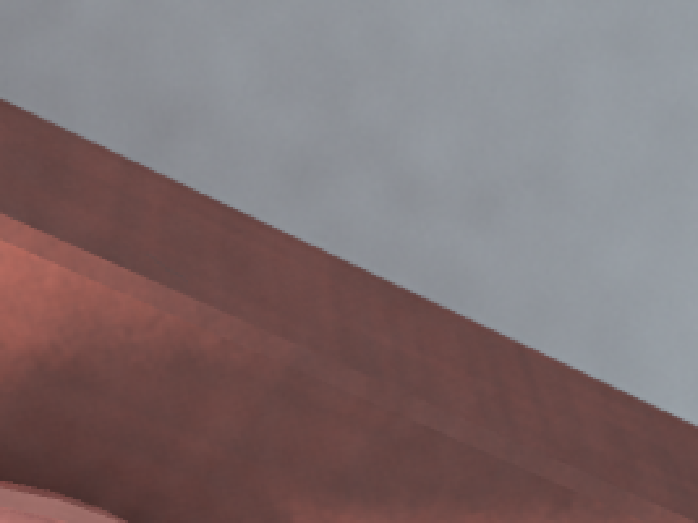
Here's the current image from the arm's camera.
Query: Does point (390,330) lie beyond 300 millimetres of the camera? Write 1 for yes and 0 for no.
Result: 0
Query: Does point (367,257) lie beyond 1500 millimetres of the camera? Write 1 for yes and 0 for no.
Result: 0
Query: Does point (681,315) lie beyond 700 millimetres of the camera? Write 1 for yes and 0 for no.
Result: 1
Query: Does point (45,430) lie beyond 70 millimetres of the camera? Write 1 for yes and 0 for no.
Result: 1
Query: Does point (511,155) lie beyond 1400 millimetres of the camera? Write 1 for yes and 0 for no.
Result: 0
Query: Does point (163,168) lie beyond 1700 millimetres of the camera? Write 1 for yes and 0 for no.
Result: 0
